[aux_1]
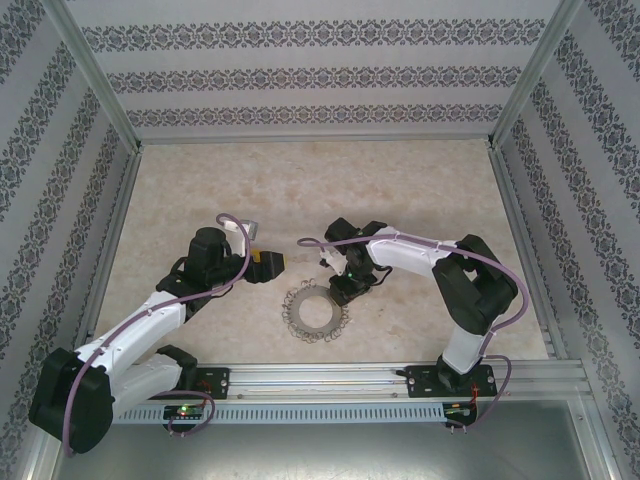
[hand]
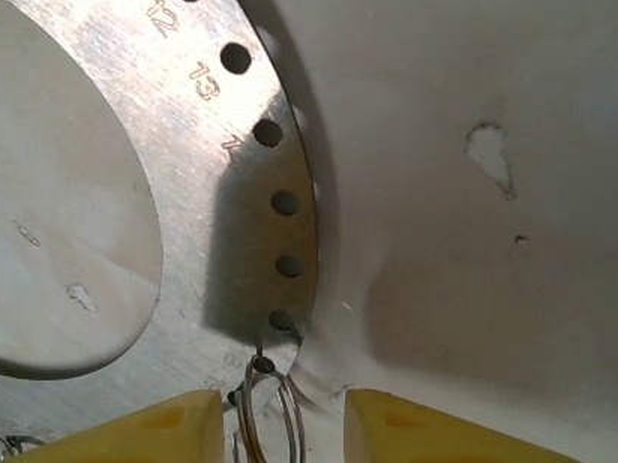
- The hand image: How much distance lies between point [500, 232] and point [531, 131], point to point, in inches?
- 0.6 inches
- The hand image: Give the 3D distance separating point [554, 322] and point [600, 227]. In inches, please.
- 0.7 inches
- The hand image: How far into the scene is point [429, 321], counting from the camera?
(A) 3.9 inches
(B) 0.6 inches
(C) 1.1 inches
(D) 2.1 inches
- (A) 3.9 inches
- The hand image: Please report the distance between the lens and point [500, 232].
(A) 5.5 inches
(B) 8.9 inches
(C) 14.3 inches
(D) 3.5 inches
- (D) 3.5 inches
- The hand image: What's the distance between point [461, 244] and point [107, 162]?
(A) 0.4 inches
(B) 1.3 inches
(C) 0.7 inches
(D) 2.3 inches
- (D) 2.3 inches
